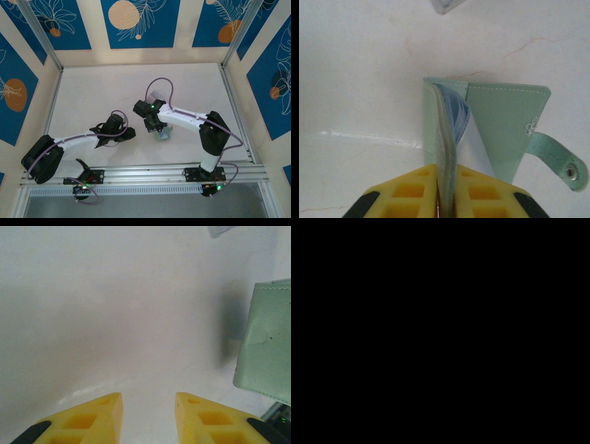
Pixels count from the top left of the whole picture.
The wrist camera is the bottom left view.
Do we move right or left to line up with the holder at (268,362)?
Right
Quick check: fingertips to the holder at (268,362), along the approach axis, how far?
Approx. 5.5 cm
